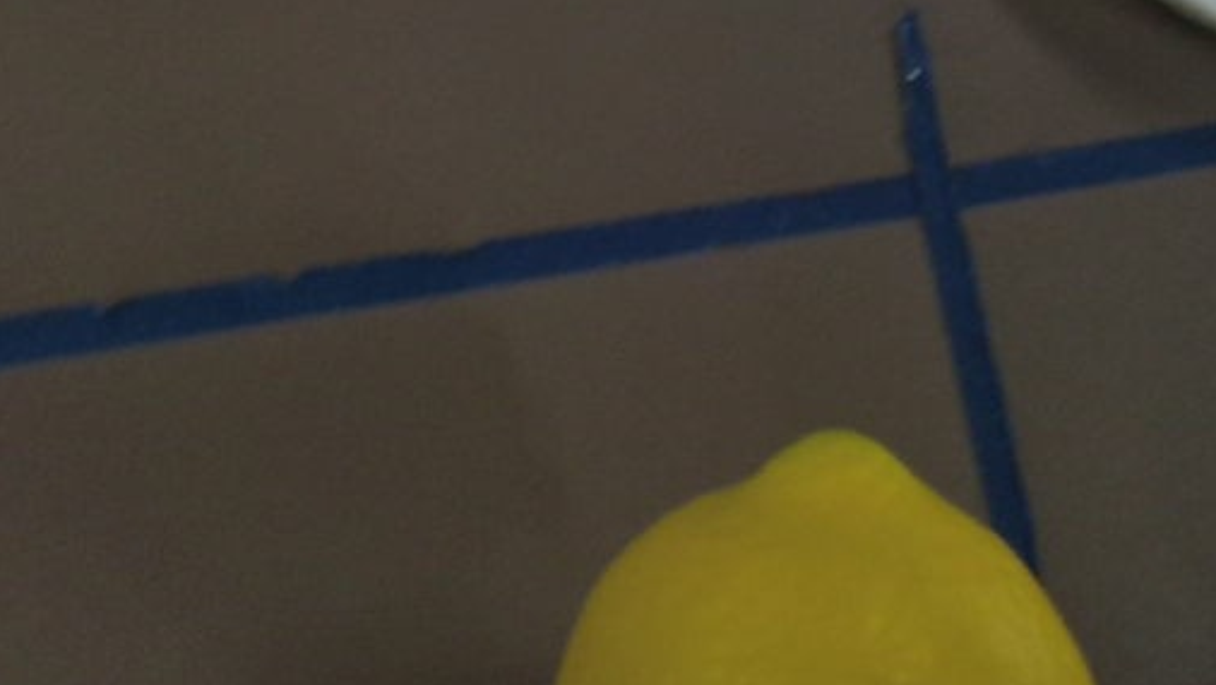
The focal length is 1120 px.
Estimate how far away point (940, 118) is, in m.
0.26
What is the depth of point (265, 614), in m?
0.22
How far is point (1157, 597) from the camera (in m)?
0.25
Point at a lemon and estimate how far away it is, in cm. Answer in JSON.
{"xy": [813, 626], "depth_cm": 13.1}
